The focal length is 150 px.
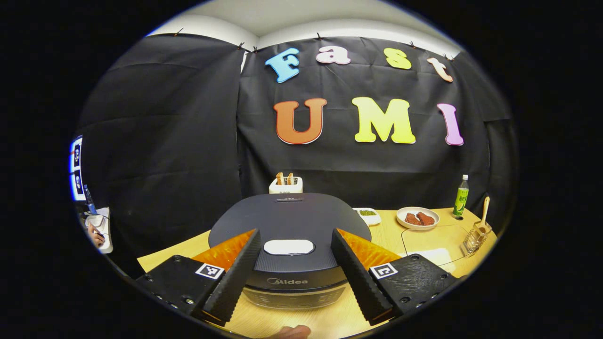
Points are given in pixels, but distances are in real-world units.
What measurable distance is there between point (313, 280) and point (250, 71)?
1247 millimetres

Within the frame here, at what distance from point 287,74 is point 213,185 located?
90.7 centimetres

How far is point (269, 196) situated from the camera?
291 mm

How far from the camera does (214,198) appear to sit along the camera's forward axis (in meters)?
0.775

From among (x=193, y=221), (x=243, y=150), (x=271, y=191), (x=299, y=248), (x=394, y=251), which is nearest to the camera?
(x=299, y=248)

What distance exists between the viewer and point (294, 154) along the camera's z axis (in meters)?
0.802

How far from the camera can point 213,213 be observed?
0.765 meters

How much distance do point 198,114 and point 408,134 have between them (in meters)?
1.154

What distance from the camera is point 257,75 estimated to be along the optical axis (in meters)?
0.826

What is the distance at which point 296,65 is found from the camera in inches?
29.77

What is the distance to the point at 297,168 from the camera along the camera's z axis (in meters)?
0.802

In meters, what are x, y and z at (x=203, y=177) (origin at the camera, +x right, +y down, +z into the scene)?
(-0.548, 0.040, 0.724)

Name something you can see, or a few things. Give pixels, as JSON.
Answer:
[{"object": "green plastic bottle", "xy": [460, 195]}, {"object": "pale oval release button", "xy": [289, 247]}, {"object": "clear glass chopstick holder", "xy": [476, 236]}, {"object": "light wooden spoon", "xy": [484, 211]}]

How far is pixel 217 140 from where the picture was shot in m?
0.773

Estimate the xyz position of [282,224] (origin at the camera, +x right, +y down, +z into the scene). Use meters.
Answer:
(-0.024, 0.081, 0.188)

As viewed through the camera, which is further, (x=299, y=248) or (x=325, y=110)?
(x=325, y=110)

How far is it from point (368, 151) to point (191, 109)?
3.266ft

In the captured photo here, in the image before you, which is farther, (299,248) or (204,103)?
(204,103)
